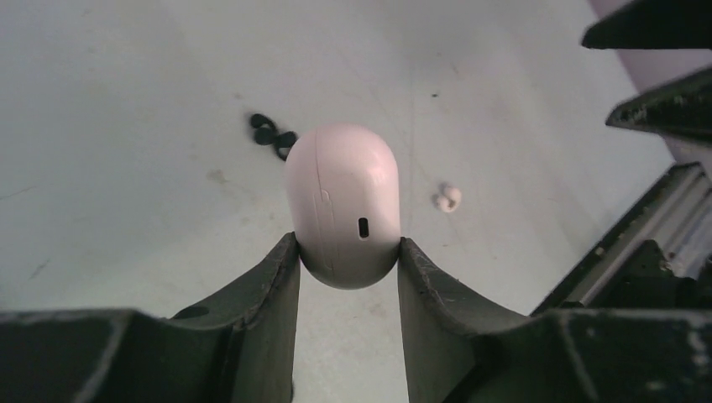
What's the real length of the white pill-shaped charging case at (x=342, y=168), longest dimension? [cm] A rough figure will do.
6 centimetres

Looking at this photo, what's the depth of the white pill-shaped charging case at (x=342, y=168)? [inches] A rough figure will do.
5 inches

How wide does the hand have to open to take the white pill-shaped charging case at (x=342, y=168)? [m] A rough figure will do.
0.04 metres

